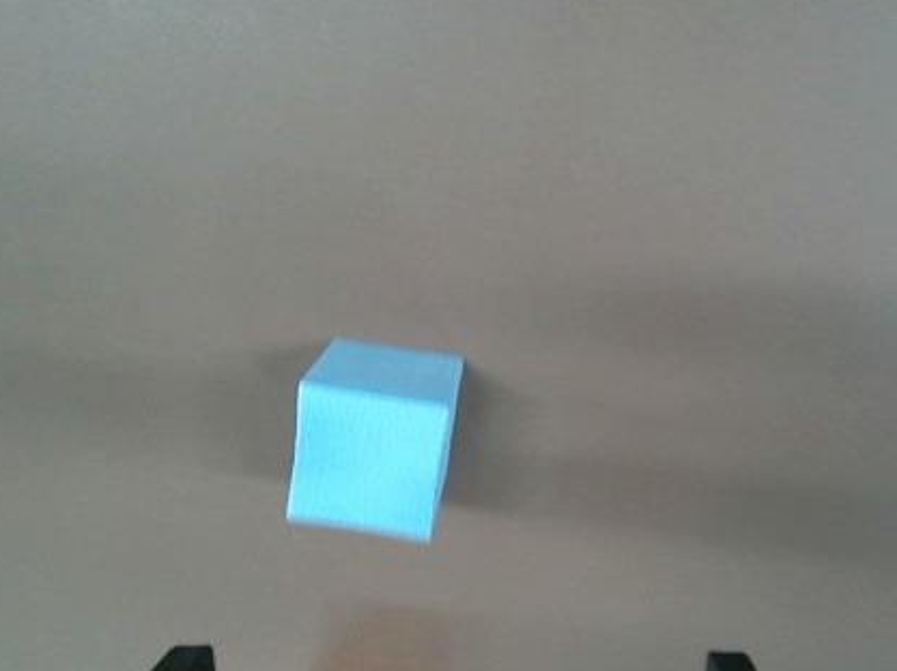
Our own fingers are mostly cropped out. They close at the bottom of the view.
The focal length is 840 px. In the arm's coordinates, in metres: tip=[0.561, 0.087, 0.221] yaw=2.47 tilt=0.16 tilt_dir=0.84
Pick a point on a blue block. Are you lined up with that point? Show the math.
Blue block: at (373, 439)
Going straight down, the gripper lands at: (499, 361)
Gap right in the image: about -0.049 m
Gap up in the image: about -0.014 m
Image right, in the arm's axes = (cos(yaw), sin(yaw)) = (cos(2.47), sin(2.47)) = (-0.783, 0.622)
Image up, in the arm's axes = (-sin(yaw), cos(yaw)) = (-0.622, -0.783)
Move = gap right * image right + gap up * image up = -0.049 * (-0.783, 0.622) + (-0.014) * (-0.622, -0.783) = (0.047, -0.020) m
Target = tip + move = (0.561, 0.087) + (0.047, -0.020) = (0.608, 0.067) m
Distance to move = sqrt(0.047^2 + (-0.020)^2) = 0.051 m
Lined up (within 0.02 m)? 0.051 >= 0.02, so no
